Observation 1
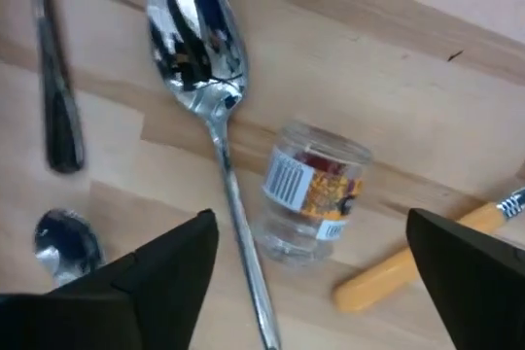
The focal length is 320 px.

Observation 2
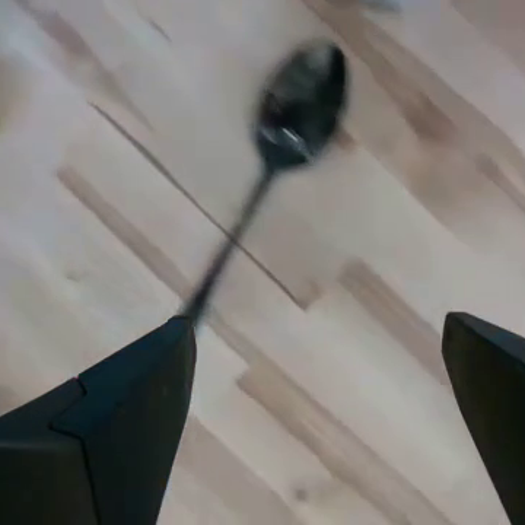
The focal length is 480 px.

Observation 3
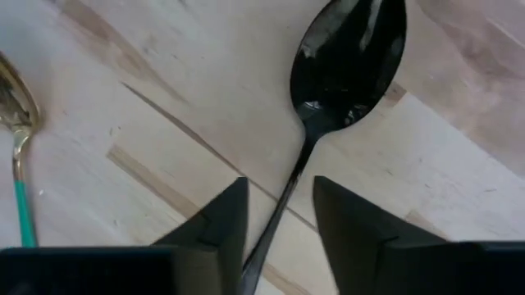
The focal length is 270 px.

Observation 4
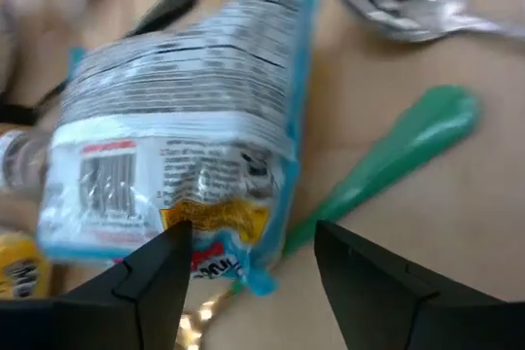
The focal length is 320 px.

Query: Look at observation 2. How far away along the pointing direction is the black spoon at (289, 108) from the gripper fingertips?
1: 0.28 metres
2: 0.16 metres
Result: 2
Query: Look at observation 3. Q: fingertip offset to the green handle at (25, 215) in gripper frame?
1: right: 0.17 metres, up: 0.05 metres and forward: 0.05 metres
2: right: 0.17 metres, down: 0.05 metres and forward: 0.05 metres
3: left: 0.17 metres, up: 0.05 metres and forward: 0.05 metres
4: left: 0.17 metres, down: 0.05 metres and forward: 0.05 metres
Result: 4
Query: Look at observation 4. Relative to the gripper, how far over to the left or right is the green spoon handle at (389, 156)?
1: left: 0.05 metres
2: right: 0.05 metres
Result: 2
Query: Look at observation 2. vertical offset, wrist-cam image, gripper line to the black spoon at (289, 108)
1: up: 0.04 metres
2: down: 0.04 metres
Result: 1
